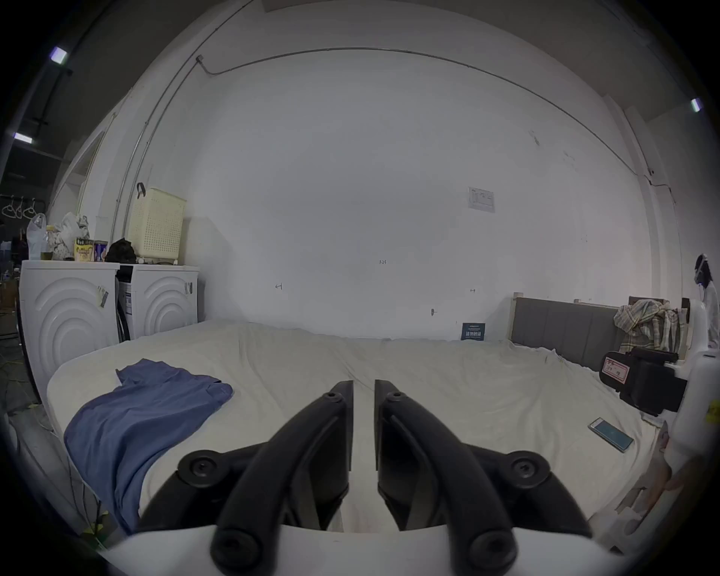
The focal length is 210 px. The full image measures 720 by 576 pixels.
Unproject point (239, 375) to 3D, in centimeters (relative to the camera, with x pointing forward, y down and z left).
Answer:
(55.9, 26.8, 37.5)

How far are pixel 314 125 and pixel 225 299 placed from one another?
1413mm

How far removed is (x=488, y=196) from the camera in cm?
124.7

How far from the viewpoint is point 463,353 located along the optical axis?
0.954 meters

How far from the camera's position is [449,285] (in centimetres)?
127.4

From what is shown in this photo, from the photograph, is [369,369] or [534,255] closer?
[369,369]

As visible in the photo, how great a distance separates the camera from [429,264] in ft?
4.176

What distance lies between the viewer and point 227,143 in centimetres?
126.8

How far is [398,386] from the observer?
0.625m

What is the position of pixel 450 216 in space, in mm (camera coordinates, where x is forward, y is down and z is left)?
(1260, -467, -586)

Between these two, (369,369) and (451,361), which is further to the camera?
(451,361)

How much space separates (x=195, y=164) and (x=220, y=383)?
1.893 meters

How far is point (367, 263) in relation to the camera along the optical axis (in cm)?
128.2

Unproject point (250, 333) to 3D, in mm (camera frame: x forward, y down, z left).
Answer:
(1002, 232, 570)

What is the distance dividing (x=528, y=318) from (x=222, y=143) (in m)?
2.579

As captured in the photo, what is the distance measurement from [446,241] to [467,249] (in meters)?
0.154

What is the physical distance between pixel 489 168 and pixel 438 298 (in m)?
1.058

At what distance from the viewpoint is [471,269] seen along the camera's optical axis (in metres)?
1.268

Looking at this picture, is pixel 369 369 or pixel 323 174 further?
pixel 323 174

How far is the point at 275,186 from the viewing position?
127.7cm

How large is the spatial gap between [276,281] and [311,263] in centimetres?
25.6

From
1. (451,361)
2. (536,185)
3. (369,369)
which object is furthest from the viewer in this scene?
(536,185)

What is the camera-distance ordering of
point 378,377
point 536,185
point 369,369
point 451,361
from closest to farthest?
1. point 378,377
2. point 369,369
3. point 451,361
4. point 536,185
